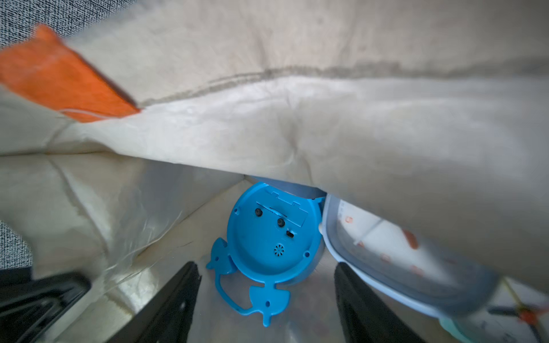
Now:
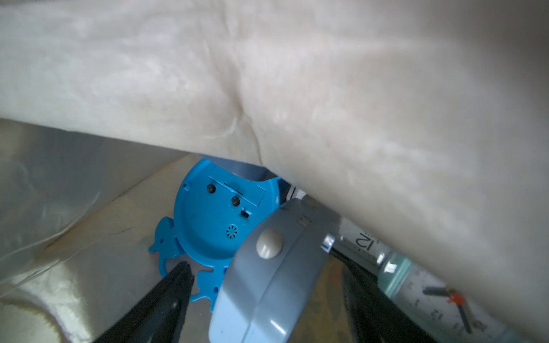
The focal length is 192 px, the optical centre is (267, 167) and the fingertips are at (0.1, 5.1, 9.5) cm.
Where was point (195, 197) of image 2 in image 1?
[244, 220]
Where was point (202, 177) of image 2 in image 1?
[250, 203]
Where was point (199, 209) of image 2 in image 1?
[249, 230]
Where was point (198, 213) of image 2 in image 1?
[248, 234]
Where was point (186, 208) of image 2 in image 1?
[237, 229]
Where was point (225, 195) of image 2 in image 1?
[271, 218]
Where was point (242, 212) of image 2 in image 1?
[287, 232]
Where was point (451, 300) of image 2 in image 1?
[521, 320]
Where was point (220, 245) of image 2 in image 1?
[269, 263]
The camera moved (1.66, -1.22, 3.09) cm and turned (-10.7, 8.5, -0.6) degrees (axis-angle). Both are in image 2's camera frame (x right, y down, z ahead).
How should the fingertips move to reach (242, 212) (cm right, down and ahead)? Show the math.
Match in image 1: (287, 232)
Lens distortion: small
Without the rotation = (287, 232) rotated by (10.7, -8.5, 0.6) degrees = (258, 194)
Shift in y = 194 - 212 = -18 px
Pixels from centre = 194 - 167 = 27 px
Depth = (focal length · move down - pixels from centre · move ahead) / shift = (192 · (-1.22) - 27 · 3.09) / (-18) = (-234.24 - 83.43) / (-18) = -317.67 / (-18) = 17.6 cm
Right of the camera ≈ -2.3 cm
Down from the camera ≈ 3.9 cm
From the fingertips = (right, down, depth) - fingertips = (-2.3, 3.9, 17.6) - (0.1, 5.1, 9.5) = (-2.4, -1.2, 8.1) cm
Would closing now pinch that exact spot? no
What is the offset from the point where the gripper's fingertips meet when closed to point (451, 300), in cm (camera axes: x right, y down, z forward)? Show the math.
Match in image 1: (521, 320)
Lens distortion: small
Without the rotation = (521, 320) rotated by (10.7, -8.5, 0.6) degrees = (434, 254)
Shift in y = 254 - 300 = -46 px
Pixels from centre = 254 - 167 = 87 px
Depth = (focal length · move down - pixels from centre · move ahead) / shift = (192 · (-1.22) - 87 · 3.09) / (-46) = (-234.24 - 268.83) / (-46) = -503.07 / (-46) = 10.9 cm
Right of the camera ≈ 10.4 cm
Down from the camera ≈ 7.1 cm
From the fingertips = (right, down, depth) - fingertips = (10.4, 7.1, 10.9) - (0.1, 5.1, 9.5) = (10.3, 2.0, 1.4) cm
Would closing now pinch that exact spot? no
